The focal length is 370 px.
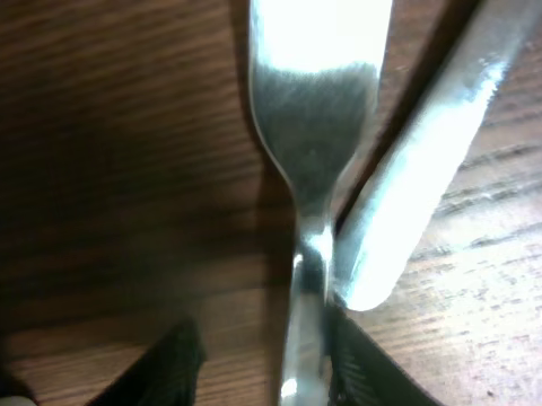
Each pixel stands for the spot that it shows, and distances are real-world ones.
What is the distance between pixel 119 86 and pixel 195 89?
0.02 meters

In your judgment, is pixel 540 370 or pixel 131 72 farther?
pixel 540 370

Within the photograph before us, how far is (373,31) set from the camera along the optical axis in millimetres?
66

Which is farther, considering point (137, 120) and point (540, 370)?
point (540, 370)

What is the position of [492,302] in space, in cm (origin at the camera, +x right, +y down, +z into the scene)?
(5.6, 2.5, 9.3)

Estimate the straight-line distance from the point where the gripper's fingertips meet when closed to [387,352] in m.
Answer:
0.03

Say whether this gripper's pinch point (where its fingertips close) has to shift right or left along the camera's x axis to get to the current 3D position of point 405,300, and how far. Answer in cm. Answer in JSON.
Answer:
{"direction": "right", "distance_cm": 3.6}

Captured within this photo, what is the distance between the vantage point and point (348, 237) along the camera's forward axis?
8.5 centimetres

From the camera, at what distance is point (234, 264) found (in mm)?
89

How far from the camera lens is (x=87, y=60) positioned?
0.236ft

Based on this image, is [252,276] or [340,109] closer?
[340,109]

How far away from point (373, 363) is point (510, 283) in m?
0.05

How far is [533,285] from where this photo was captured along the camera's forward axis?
9.1cm

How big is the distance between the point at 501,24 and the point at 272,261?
6.7 centimetres

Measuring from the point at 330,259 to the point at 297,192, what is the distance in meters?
0.02

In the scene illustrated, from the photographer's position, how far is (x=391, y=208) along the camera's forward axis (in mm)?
82

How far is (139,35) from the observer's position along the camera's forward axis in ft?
0.23

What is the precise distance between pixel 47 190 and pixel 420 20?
0.283 feet

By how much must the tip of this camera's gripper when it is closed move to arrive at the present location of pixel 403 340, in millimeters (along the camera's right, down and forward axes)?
(37, 1, 1)

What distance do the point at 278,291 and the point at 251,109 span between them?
0.04m

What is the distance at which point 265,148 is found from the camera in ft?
0.26

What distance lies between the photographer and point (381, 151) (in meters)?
0.08

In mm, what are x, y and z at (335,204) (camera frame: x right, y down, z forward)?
(15, 0, 84)

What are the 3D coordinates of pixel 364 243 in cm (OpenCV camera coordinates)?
(2.1, 0.9, 8.5)
